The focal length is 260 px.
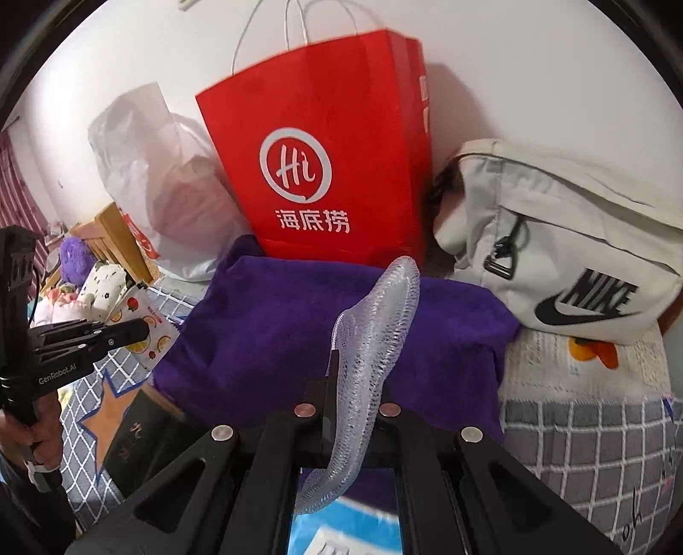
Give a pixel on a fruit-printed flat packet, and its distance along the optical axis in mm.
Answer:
(150,316), 177 mm

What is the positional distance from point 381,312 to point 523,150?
195mm

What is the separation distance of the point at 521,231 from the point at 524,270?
0.035 metres

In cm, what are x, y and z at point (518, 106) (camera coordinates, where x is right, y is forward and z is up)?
(19.3, 19.3, 20.7)

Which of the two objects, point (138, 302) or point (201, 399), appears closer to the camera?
point (138, 302)

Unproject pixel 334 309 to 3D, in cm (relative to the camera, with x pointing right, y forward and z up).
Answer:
(-1.3, 29.7, -2.1)

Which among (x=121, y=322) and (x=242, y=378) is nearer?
(x=121, y=322)

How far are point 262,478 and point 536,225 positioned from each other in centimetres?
24.6

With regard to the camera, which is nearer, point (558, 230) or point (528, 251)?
point (558, 230)

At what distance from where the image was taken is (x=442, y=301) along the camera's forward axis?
0.251 meters

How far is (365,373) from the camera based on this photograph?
8.6 cm

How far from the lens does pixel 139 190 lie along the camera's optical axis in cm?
24.0

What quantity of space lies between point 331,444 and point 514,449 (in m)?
0.187

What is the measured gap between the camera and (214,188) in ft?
1.089

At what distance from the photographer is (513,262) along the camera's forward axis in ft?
0.676

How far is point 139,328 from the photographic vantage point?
0.163 m

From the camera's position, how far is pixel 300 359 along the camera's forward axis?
0.855 feet

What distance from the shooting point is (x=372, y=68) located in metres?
0.146
